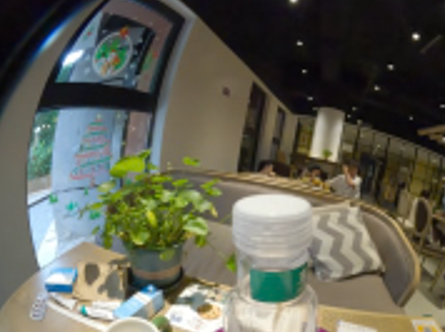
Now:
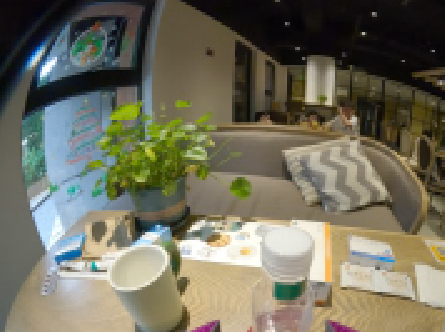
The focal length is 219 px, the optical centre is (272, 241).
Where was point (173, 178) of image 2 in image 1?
[171, 243]
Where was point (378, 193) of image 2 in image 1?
[371, 263]
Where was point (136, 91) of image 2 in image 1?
[149, 118]
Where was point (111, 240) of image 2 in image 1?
[102, 287]
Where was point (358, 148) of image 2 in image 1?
[357, 215]
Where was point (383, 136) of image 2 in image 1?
[382, 194]
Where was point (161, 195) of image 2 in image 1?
[157, 259]
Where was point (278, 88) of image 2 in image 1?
[285, 137]
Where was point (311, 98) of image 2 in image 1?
[316, 152]
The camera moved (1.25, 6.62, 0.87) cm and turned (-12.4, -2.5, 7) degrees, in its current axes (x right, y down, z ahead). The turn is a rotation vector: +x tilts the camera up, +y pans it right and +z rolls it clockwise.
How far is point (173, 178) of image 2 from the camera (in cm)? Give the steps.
Same point in image 1: (171, 243)
Lens distortion: too large to triangulate
Depth: about 39.4 cm
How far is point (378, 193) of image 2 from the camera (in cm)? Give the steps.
Same point in image 1: (371, 263)
Lens distortion: too large to triangulate
Depth: about 104.7 cm
